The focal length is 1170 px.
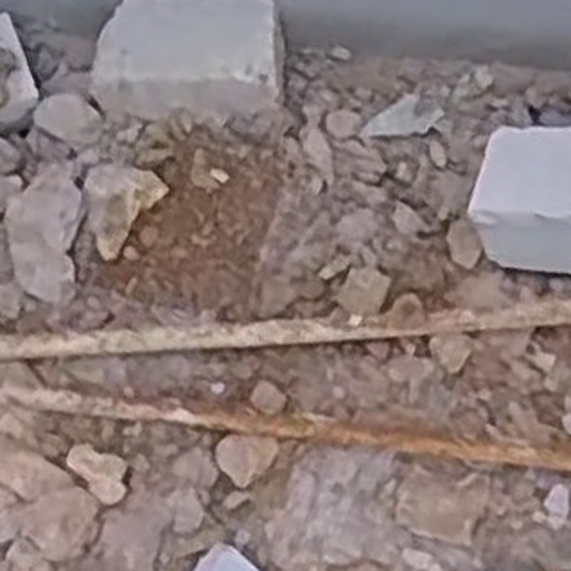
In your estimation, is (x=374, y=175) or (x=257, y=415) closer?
(x=257, y=415)

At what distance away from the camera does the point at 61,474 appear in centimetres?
99.1

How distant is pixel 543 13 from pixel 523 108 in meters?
0.136

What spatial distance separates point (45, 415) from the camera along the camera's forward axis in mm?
1021

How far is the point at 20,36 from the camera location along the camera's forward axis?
1.219 m

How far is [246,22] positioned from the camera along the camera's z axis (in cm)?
117.8

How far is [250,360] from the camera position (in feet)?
3.558

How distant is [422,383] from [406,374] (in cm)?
1.7

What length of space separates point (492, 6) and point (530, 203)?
224mm

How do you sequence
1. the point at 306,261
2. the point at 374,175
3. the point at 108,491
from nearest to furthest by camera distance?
the point at 108,491, the point at 306,261, the point at 374,175

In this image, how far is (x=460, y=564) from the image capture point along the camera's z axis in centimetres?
103.0

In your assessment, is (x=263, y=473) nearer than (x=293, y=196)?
Yes

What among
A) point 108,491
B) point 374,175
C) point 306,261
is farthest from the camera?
point 374,175

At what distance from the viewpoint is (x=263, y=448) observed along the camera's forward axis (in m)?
1.040

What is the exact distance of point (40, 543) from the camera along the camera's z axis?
38.34 inches

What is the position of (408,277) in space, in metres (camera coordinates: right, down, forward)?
(0.116, -0.009, 1.128)

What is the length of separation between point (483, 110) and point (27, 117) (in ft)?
1.646

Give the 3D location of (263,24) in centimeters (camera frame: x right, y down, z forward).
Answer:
(-2.2, -26.7, 118.0)

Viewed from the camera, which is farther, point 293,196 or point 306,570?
point 293,196

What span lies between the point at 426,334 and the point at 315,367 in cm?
10.5

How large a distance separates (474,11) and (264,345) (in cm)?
40.9

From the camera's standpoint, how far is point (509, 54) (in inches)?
49.90

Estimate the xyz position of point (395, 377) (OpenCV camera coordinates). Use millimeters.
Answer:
(99, 82, 1079)
